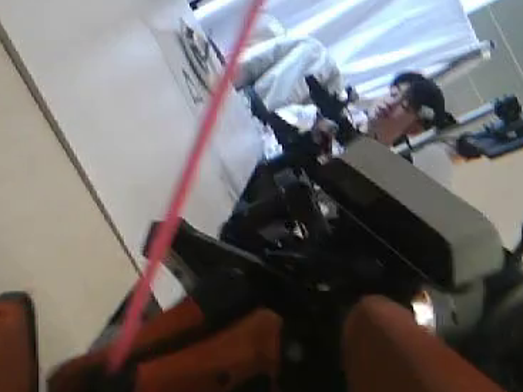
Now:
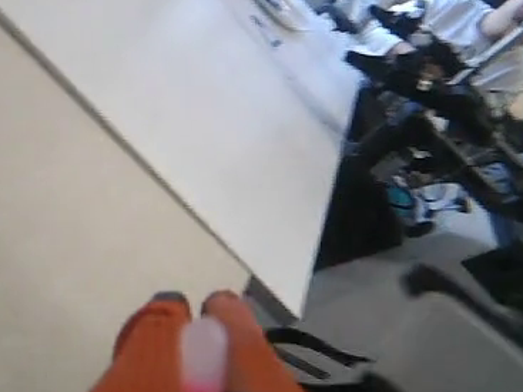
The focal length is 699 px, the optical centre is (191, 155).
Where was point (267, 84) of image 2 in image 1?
[184, 130]
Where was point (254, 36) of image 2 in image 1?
[181, 87]
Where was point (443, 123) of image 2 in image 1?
[325, 203]
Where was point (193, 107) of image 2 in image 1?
[121, 122]
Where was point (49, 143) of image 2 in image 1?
out of view
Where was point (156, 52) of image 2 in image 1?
[99, 66]
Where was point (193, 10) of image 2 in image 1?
[135, 46]
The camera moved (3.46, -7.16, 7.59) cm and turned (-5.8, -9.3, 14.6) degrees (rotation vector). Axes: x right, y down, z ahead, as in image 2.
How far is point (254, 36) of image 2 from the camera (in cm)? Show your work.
Same point in image 1: (181, 87)
Lens distortion: small
Corrected for the turn = (181, 87) rotated by (5.8, 9.3, -14.6) degrees = (268, 5)
Disparity in y = 5 - 36 = -31 px
Pixels from centre = 5 - 155 = -150 px
Depth = (focal length * move down - pixels from centre * move ahead) / disparity = (699 * (-7.16) - (-150) * 7.59) / (-31) = (-5004.84 - (-1138.5)) / (-31) = -3866.34 / (-31) = 124.7 cm
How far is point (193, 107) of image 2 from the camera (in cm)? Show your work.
Same point in image 1: (121, 122)
Lens distortion: small
Corrected for the turn = (121, 122) rotated by (5.8, 9.3, -14.6) degrees = (218, 56)
Disparity in y = 56 - 107 = -51 px
Pixels from centre = 56 - 155 = -99 px
Depth = (focal length * move down - pixels from centre * move ahead) / disparity = (699 * (-7.16) - (-99) * 7.59) / (-51) = (-5004.84 - (-751.41)) / (-51) = -4253.43 / (-51) = 83.4 cm
